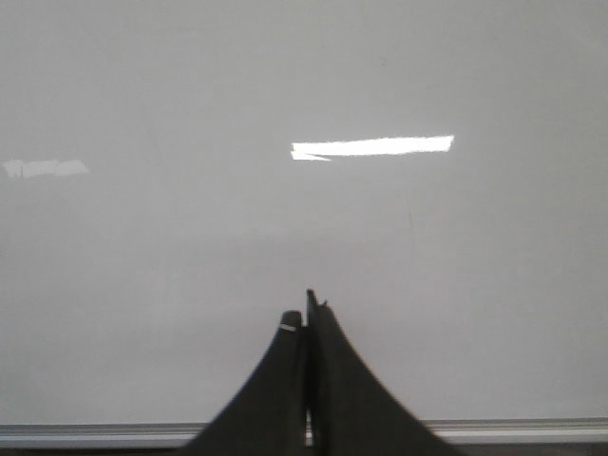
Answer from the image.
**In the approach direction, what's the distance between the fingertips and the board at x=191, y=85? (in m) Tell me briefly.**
The board at x=191, y=85: 0.260 meters.

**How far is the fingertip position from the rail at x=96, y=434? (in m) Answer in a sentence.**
Distance is 0.334 meters.

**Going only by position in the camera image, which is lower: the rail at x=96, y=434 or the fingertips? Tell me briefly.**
In the camera image, the rail at x=96, y=434 appears lower than the fingertips.

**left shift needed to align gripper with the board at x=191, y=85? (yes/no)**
Yes.

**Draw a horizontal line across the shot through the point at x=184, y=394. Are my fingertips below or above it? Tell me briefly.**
In the shot, the fingertips are above the point at x=184, y=394.

